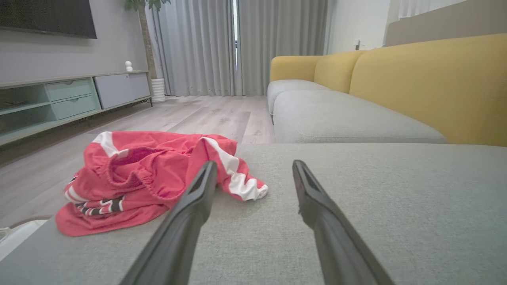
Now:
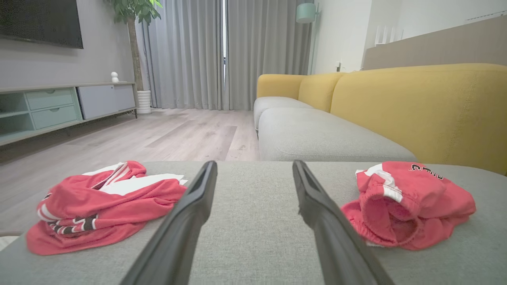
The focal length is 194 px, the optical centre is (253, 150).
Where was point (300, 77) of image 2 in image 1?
[316, 58]
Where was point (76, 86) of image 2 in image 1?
[92, 76]
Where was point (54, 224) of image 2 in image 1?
[82, 206]
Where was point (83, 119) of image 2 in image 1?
[101, 109]
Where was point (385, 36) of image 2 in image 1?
[410, 9]
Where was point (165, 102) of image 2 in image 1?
[178, 89]
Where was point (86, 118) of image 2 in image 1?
[105, 108]
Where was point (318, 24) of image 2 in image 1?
[334, 1]
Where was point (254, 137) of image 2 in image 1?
[269, 122]
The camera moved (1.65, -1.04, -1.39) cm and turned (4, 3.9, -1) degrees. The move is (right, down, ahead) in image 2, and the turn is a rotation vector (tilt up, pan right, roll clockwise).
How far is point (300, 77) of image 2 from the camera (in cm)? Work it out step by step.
Match in image 1: (316, 58)
Lens distortion: small
Without the rotation = (316, 58) rotated by (-4, -3.9, 1) degrees = (301, 77)
Disparity in x = 301 - 300 = 1 px, too small to triangulate
Estimated depth: about 281.3 cm
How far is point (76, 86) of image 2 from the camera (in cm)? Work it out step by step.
Match in image 1: (92, 76)
Lens distortion: too large to triangulate
Estimated depth: about 174.2 cm
